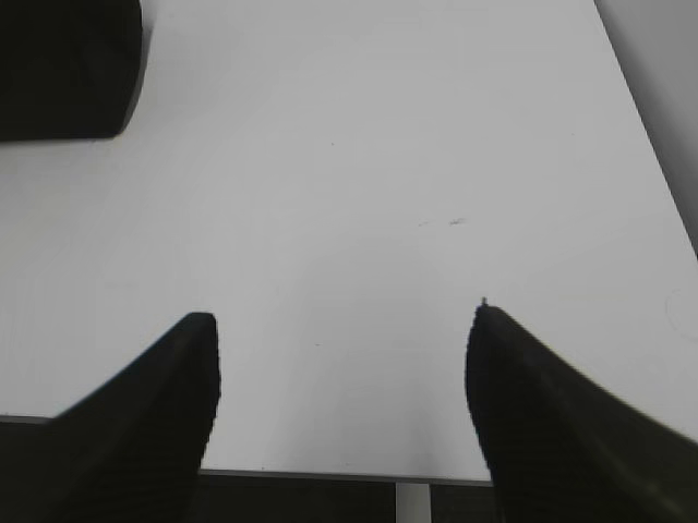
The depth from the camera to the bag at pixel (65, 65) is 15.2 inches.
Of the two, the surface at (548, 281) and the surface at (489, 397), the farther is the surface at (548, 281).
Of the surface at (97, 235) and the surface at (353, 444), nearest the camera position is the surface at (353, 444).
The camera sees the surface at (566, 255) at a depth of 15.1 inches.
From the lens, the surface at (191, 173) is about 16.4 inches away.
